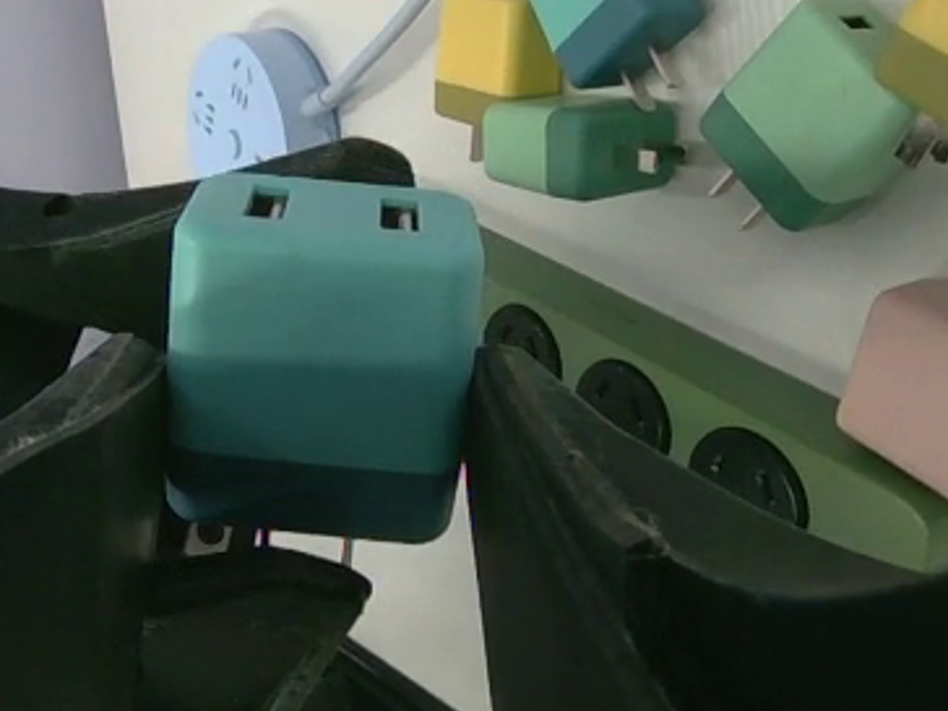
Width across the teal plug seen at x=576, y=149, please. Report lengths in millimetres.
Answer:
Roughly 29mm.
I'd like the real length of the teal plug seen at x=576, y=149, please. Report lengths in millimetres.
Answer:
I'd guess 59mm.
